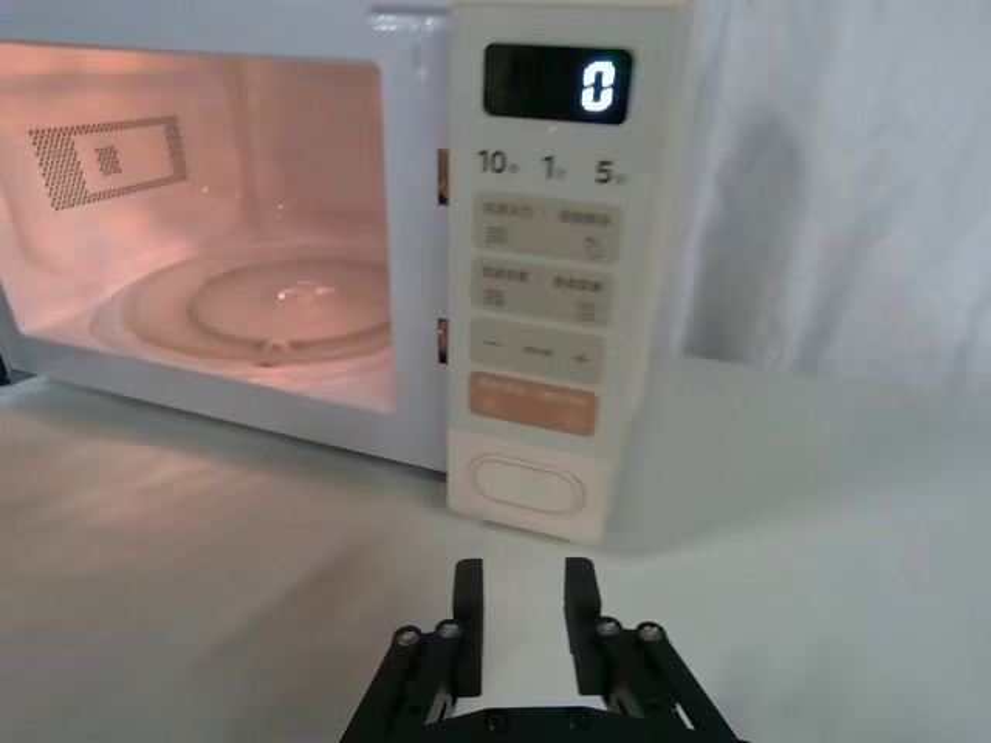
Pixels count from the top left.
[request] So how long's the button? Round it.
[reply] 6 centimetres
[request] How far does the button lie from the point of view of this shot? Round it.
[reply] 30 centimetres
